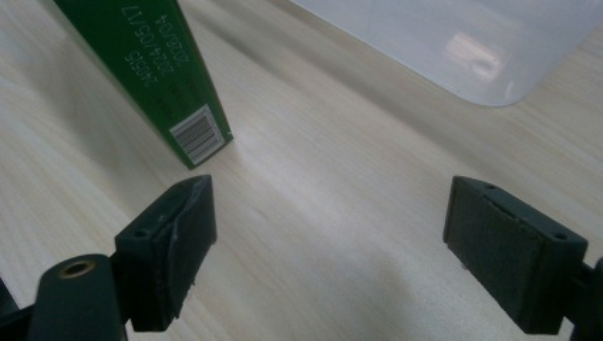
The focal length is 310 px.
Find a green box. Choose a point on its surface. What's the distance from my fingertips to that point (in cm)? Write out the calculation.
Where the fingertips would meet: at (325, 188), depth ≈ 11.2 cm
Green box: at (147, 78), depth ≈ 10.2 cm
Ahead = object depth - fingertip depth = 10.2 - 11.2 = -1.0 cm
Right of the fingertips ≈ -6.0 cm
Down from the fingertips ≈ -3.7 cm
Total distance = sqrt(ahead^2 + right^2 + down^2) = sqrt((-1.0)^2 + (-6.0)^2 + (-3.7)^2) = 7.1 cm
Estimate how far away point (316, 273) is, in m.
0.13
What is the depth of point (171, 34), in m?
0.10
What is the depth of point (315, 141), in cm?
15.8
